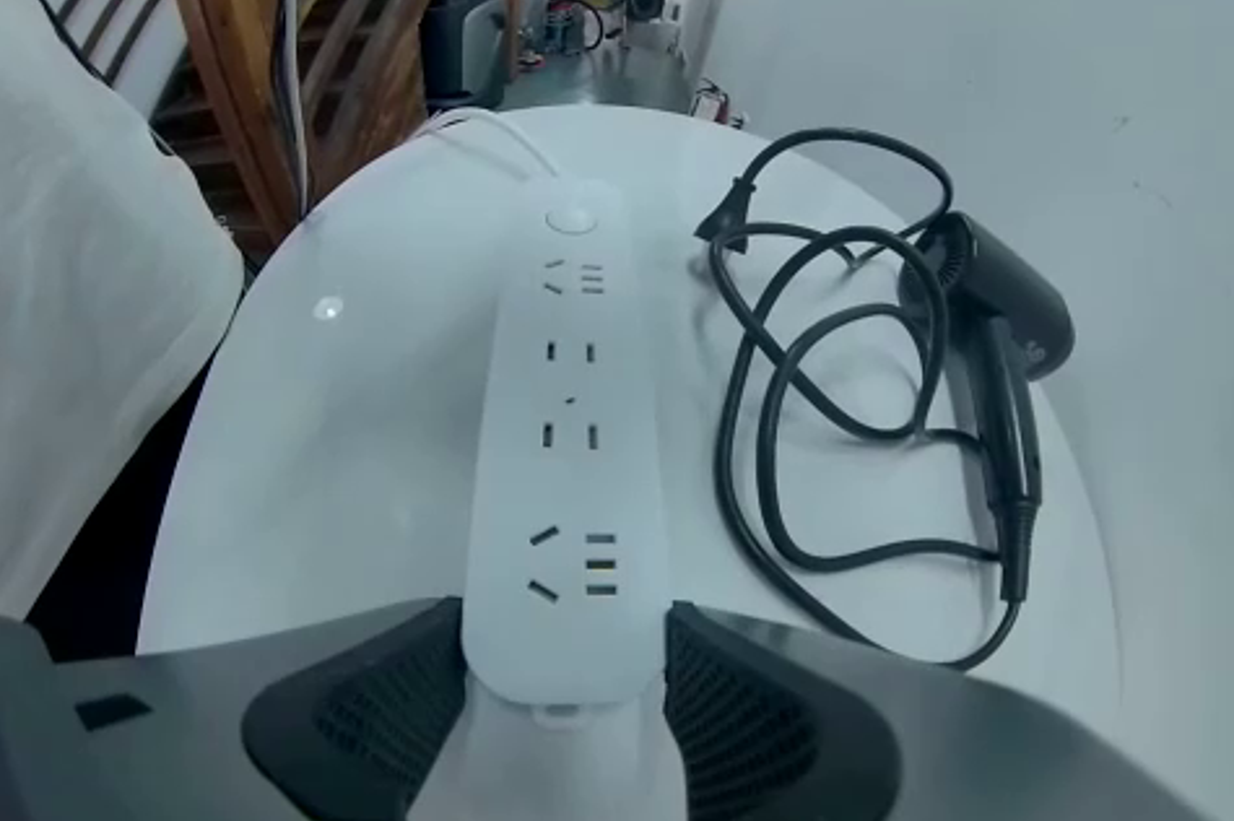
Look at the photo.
Operator: The white power strip at x=562, y=406: how wide? Measure in metres.
Robot: 0.047
Operator: Guess how far the white power strip at x=562, y=406 is from the lens. Measure in metres.
Robot: 0.107
